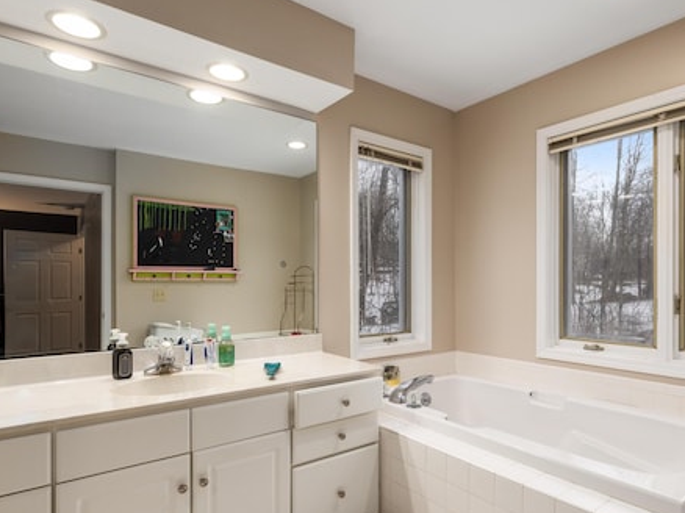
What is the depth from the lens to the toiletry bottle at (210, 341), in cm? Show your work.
Edges: (211, 322), (210, 365)
Actual size across the line of sight ~ 20.4 cm
Size in the image = sqrt((211 - 210)**2 + (365 - 322)**2) = 43 px
Focal length ~ 430 px
Distance from the camera = focal length * actual size / size in the image = 430 * 20.4 / 43 = 204.0 cm
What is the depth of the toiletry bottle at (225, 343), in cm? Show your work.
Edges: (226, 325), (226, 367)
Actual size across the line of sight ~ 19.8 cm
Size in the image = 367 - 325 = 42 px
Distance from the camera = focal length * actual size / size in the image = 430 * 19.8 / 42 = 202.7 cm
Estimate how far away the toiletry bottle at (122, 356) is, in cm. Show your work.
Edges: (122, 332), (122, 380)
Actual size across the line of sight ~ 19.4 cm
Size in the image = 380 - 332 = 48 px
Distance from the camera = focal length * actual size / size in the image = 430 * 19.4 / 48 = 173.8 cm
